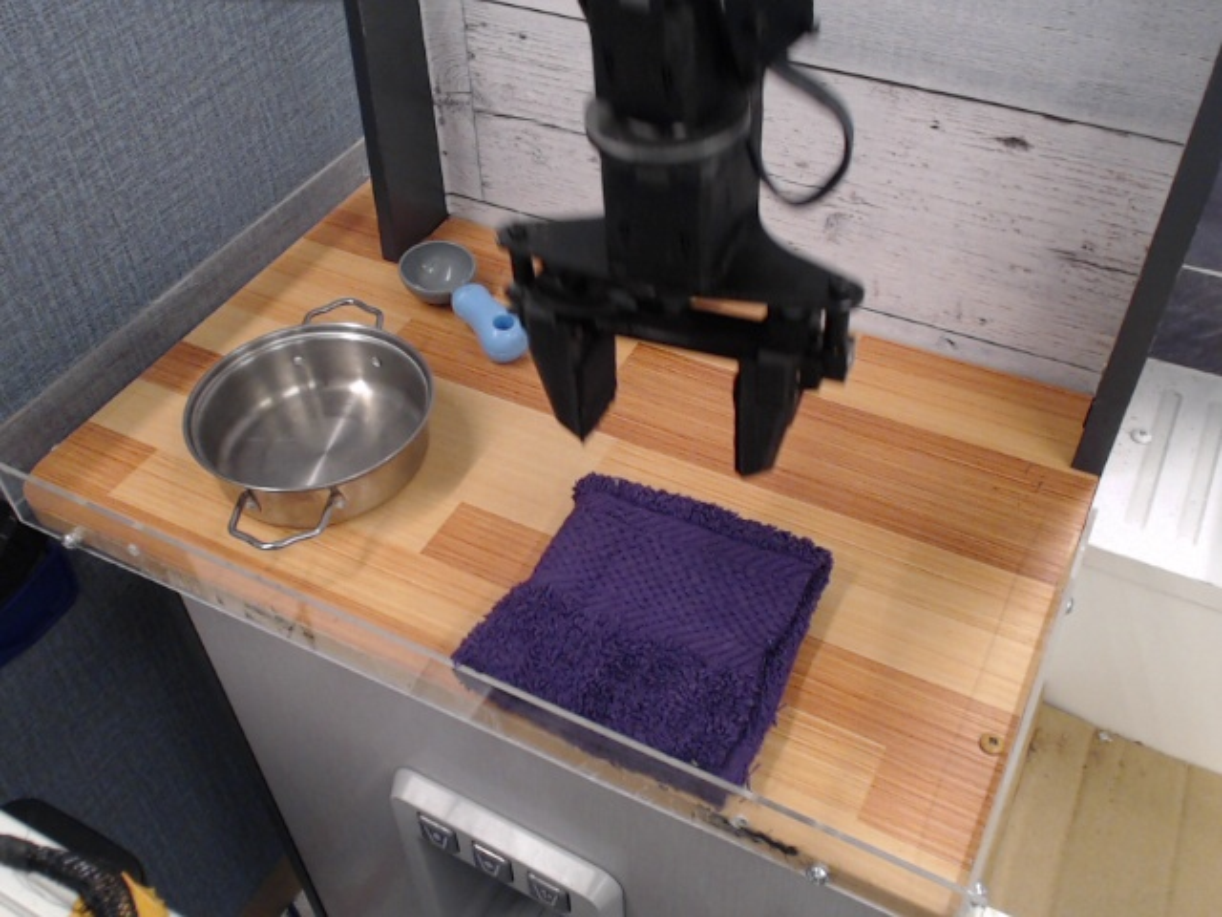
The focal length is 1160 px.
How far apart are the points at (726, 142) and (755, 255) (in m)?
0.046
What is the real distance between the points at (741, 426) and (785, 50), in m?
0.103
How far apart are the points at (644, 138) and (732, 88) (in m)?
0.025
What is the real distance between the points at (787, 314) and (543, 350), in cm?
7.3
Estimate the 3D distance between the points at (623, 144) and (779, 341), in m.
0.071
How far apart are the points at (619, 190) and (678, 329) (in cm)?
4.9
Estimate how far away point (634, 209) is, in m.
0.292
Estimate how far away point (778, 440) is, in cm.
32.9
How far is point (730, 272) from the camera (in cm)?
30.7
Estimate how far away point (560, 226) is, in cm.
32.6
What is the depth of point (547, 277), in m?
0.329
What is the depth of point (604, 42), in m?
0.265
